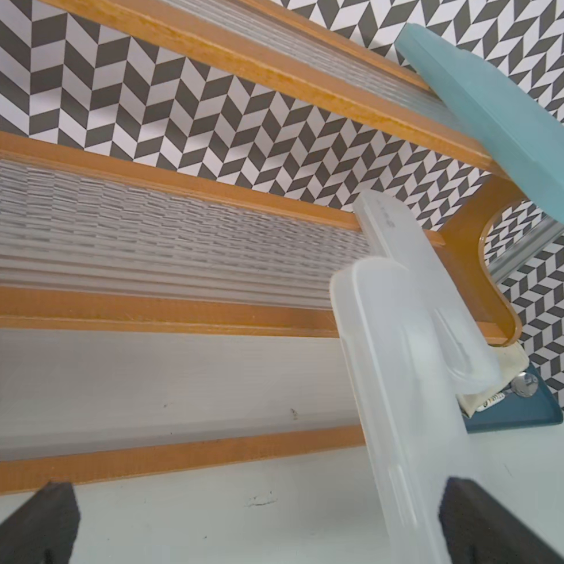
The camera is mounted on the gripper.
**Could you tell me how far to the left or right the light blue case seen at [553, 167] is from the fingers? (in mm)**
Right by 187 mm

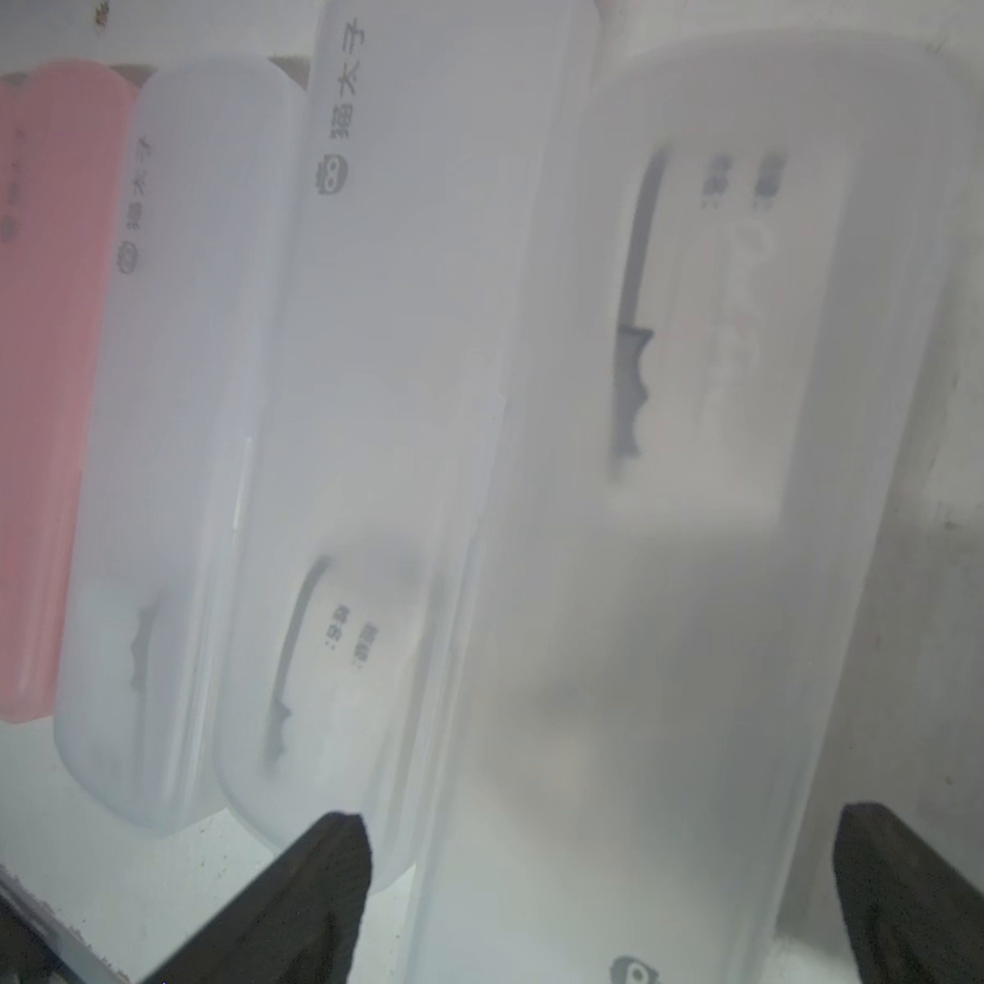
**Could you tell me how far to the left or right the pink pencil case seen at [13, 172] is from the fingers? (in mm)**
Left by 209 mm

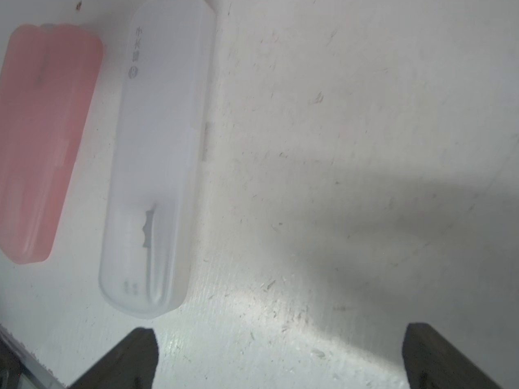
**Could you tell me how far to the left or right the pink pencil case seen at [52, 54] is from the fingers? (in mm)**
Left by 197 mm

